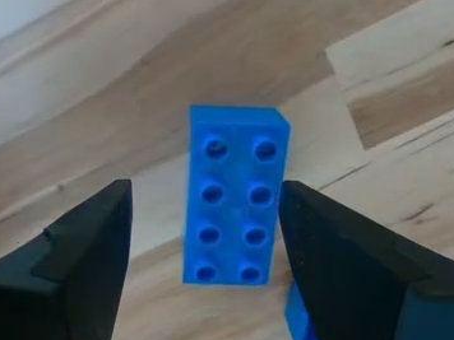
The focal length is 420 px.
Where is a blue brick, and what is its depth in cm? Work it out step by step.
Position in the image: (235, 192)
Edge pixels: (231, 285), (240, 105)
Span in the image = √((240 - 231)² + (285 - 105)²) = 180 px
Real span ≈ 6.1 cm
Depth = focal length × real span / span in the image = 420 × 6.1 / 180 = 14.2 cm
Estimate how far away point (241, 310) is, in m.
0.18
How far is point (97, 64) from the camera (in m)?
0.14
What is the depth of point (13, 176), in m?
0.16
